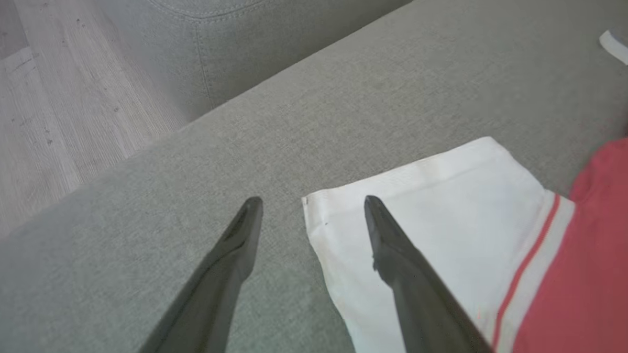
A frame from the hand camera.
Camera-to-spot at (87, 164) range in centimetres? 53.3 cm
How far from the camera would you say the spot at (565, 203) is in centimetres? 15.4 cm
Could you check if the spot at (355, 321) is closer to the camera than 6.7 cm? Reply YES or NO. NO
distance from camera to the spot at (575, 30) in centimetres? 22.5 cm
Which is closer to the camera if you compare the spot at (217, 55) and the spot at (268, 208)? The spot at (268, 208)
